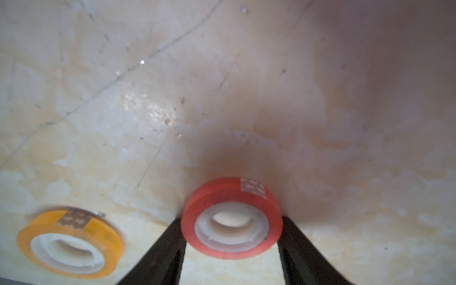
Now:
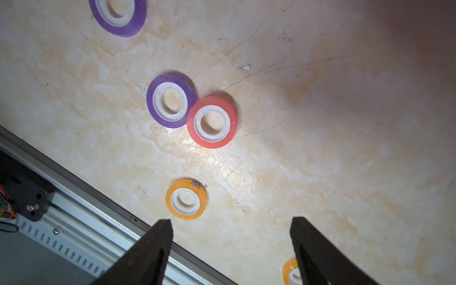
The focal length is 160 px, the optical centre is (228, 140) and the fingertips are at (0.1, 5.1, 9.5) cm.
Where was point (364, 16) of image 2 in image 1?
out of view
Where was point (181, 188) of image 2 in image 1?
[46, 233]
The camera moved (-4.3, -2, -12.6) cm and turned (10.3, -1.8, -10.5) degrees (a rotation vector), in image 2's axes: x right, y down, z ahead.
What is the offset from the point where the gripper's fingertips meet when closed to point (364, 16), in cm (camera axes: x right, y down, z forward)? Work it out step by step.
In image 1: out of view, so can't triangulate
Depth by eye ~ 15.1 cm
Right of the camera ~ 12.9 cm
Down from the camera ~ -11.0 cm
From the fingertips = (right, down, depth) - fingertips = (12.9, -11.0, 15.1) - (0.1, 5.1, 9.5) = (12.8, -16.1, 5.6) cm
Between the fingers? no
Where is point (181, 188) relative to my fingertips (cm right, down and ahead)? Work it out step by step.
In image 1: (46, 233)
Lens distortion: small
With the camera's turn undone = (46, 233) rotated by (-10.3, 1.8, 10.5) degrees = (21, 232)
Shift in x = 21 - 181 = -160 px
Pixels from centre = 21 - 228 = -207 px
Depth = (focal length * move right - pixels from centre * move ahead) / shift = (160 * (-4.3) - (-207) * (-12.6)) / (-160) = (-688 - 2608.2) / (-160) = -3296.2 / (-160) = 20.6 cm
Right of the camera ~ -6.1 cm
Down from the camera ~ 5.7 cm
From the fingertips = (right, down, depth) - fingertips = (-6.1, 5.7, 20.6) - (0.1, 5.1, 9.5) = (-6.2, 0.6, 11.1) cm
Between the fingers? no
